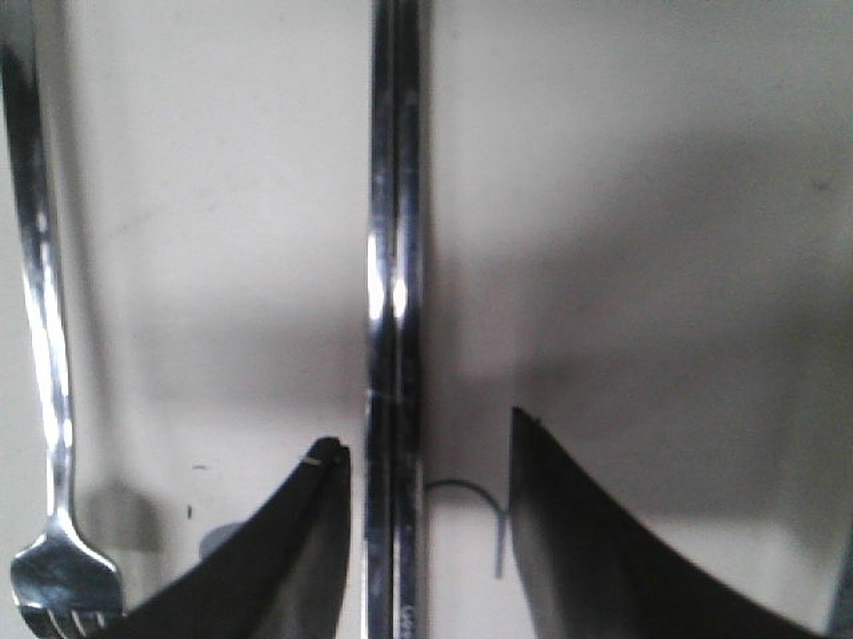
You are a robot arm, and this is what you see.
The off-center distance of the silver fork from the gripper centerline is 74 mm left.
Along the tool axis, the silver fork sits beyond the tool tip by 5 mm.
